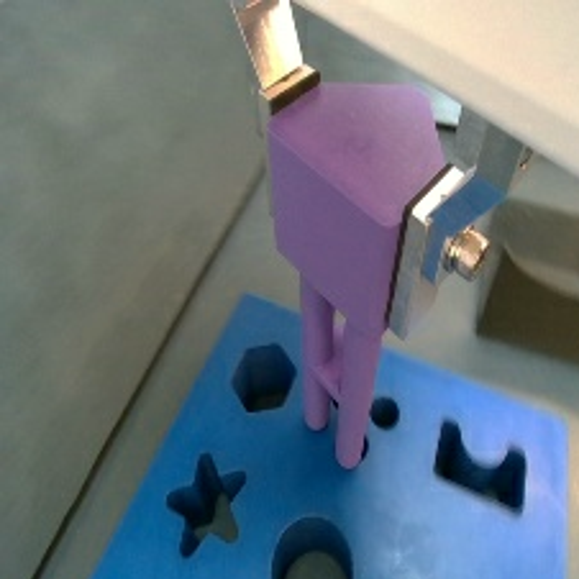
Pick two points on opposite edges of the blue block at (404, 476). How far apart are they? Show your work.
Physical size: about 24.2 cm
Edges: (147, 476), (564, 476)
Size in the image = 564 - 147 = 417 px
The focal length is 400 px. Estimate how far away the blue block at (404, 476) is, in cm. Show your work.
Depth = focal length * physical size / size in the image = 400 * 24.2 / 417 = 23.2 cm
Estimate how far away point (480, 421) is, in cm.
24.6
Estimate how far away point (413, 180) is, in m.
0.13
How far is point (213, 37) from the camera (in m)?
0.42
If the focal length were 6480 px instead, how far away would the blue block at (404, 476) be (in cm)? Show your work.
Depth = focal length * physical size / size in the image = 6480 * 24.2 / 417 = 376.1 cm
